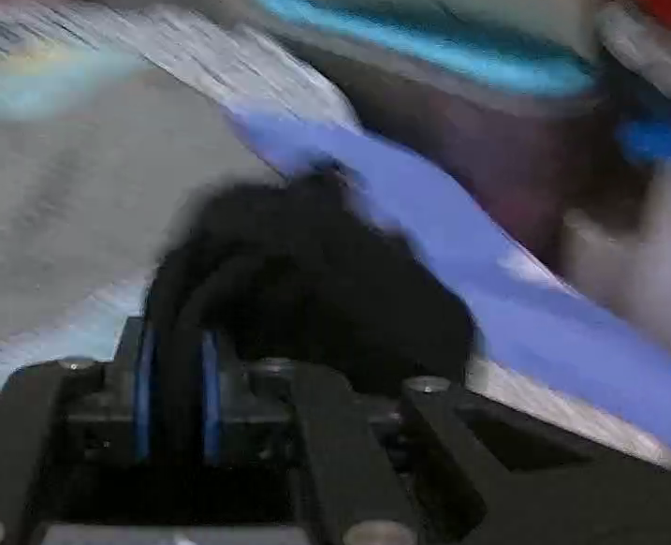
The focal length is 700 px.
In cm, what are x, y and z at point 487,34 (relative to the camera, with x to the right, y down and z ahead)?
(11.2, -16.2, 46.2)

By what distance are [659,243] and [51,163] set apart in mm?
433

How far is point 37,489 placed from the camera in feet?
0.21

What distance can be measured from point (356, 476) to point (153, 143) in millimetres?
434

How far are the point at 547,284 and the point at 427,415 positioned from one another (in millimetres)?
364

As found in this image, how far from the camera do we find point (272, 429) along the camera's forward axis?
0.09m

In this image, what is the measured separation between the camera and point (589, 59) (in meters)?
0.42

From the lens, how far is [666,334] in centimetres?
47.4

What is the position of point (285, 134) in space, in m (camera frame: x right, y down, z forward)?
(-0.034, -0.098, 0.485)

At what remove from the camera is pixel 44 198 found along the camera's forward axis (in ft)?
1.43

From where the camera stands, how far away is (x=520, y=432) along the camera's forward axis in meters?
0.08

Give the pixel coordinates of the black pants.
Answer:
(321, 260)

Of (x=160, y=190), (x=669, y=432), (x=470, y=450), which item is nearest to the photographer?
(x=470, y=450)

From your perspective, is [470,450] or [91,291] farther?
[91,291]

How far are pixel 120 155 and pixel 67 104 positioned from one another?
0.224ft

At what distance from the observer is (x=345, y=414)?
86 mm

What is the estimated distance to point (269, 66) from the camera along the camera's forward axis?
52.4 cm

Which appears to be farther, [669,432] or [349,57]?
[349,57]
